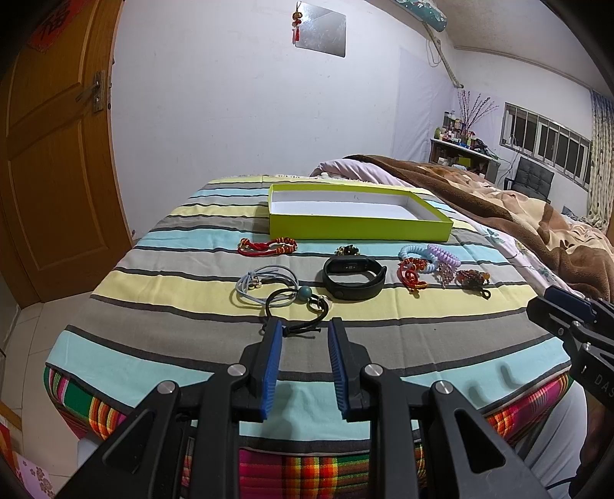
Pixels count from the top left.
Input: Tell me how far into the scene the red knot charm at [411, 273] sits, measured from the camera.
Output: around 235 mm
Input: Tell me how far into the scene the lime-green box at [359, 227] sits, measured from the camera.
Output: around 295 mm
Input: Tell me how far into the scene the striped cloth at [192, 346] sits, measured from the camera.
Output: around 156 mm
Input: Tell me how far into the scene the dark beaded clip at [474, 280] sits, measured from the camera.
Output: around 229 mm
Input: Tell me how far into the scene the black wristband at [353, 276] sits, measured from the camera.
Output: around 242 mm
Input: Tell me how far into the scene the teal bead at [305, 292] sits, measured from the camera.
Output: around 208 mm
